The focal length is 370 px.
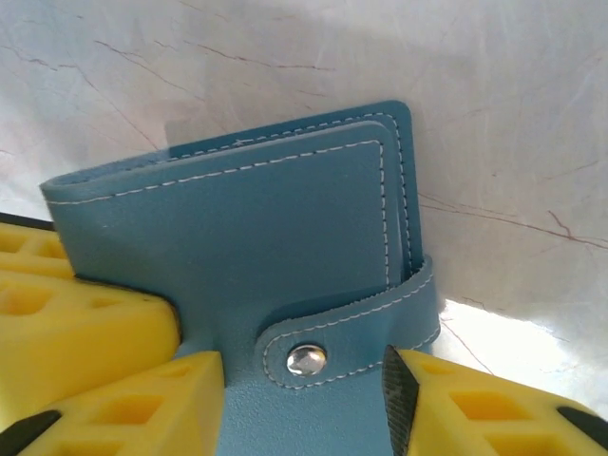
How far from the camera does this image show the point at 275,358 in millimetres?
87

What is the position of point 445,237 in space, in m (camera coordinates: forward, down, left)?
(0.100, 0.002, -0.039)

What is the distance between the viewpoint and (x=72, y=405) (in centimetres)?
6.5

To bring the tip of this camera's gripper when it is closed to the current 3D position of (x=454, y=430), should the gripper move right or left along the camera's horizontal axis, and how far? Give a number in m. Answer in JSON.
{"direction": "right", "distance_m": 0.022}

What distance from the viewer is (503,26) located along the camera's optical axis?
0.254ft

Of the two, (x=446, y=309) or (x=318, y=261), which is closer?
(x=318, y=261)

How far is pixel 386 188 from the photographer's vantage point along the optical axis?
8.1 cm

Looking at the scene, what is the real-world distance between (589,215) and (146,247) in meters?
0.098

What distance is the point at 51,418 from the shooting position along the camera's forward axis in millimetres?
61

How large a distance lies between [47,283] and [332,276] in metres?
0.061

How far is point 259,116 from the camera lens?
0.111 m

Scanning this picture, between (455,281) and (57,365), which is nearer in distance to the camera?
(57,365)

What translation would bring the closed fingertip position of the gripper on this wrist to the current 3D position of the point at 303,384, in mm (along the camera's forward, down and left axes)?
(-2, 3, 1)

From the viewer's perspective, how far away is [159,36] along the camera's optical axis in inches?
4.58

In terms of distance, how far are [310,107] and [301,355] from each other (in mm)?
65

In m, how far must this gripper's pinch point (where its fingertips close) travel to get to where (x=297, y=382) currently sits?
0.004

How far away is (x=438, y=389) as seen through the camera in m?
0.068

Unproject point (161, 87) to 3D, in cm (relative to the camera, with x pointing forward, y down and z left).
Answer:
(12.3, -4.7, 4.6)

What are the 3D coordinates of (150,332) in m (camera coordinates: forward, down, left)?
(0.081, 0.023, 0.032)

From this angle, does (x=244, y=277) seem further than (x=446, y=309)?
No

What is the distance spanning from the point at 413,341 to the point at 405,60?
0.069 meters

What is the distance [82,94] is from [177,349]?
0.362 feet

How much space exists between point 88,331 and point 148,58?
9.1cm

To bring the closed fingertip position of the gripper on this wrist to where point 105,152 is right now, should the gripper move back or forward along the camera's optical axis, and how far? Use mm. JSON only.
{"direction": "forward", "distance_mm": 55}

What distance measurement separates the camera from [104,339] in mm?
73
